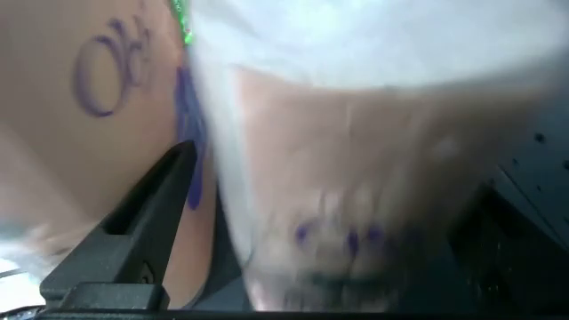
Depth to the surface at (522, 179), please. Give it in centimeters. Approximately 20.3 cm
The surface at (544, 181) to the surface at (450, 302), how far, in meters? Approximately 0.102 m
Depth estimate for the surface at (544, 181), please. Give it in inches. Approximately 7.6 in
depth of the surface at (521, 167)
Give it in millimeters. Approximately 206 mm
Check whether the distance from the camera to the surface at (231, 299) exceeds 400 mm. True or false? False
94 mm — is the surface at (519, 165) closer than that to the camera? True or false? False
